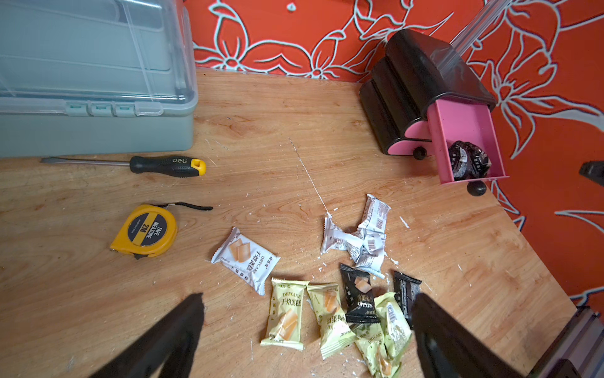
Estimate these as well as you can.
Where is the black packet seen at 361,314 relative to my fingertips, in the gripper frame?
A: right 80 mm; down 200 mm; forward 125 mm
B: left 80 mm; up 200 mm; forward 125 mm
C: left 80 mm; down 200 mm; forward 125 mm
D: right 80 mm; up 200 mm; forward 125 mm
A

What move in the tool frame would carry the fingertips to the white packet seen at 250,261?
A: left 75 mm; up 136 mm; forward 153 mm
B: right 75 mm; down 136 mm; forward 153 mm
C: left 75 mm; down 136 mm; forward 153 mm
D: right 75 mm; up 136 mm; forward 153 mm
C

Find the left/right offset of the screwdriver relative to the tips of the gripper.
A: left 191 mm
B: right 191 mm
A

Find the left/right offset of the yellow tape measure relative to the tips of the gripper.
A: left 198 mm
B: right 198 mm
A

